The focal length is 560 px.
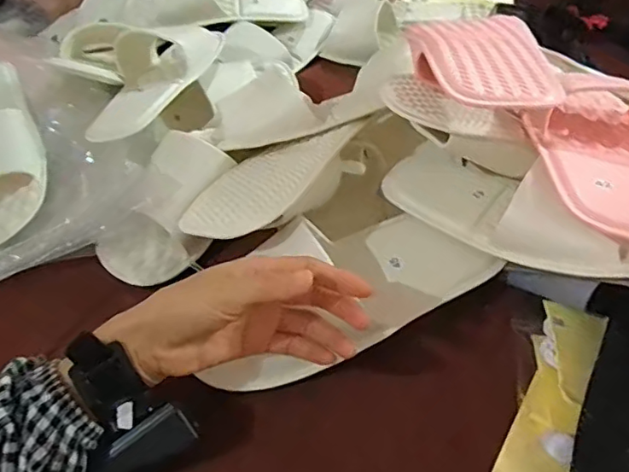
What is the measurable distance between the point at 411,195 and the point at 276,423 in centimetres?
21.8

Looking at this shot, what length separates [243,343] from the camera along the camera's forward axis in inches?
15.33

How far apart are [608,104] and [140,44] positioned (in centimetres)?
47.7

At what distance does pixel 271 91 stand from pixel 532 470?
1.178ft

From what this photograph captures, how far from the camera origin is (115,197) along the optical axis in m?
0.468

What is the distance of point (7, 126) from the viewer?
52.6cm

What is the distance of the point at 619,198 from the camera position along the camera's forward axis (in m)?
0.368

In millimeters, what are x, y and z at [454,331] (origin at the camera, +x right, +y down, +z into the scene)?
(114, 78, 465)

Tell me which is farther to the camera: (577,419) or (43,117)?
(43,117)

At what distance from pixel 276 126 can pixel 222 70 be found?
177mm

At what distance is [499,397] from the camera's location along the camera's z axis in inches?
16.50

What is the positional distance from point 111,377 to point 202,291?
78mm

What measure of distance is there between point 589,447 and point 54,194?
47.9cm

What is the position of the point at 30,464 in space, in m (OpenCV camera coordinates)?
(-0.166, 0.134, 0.320)

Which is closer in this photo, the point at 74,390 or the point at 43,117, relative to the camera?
the point at 74,390

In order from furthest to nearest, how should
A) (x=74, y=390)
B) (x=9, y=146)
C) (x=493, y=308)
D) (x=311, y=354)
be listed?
(x=9, y=146)
(x=493, y=308)
(x=311, y=354)
(x=74, y=390)

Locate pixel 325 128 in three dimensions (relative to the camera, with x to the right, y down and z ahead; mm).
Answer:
(10, -96, 502)

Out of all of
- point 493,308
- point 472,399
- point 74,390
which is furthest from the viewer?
point 493,308

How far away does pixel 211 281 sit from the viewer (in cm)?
35.5

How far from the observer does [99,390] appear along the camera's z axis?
341mm

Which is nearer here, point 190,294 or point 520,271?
point 190,294

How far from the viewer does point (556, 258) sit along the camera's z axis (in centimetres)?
40.8

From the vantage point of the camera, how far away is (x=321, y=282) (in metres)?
0.373
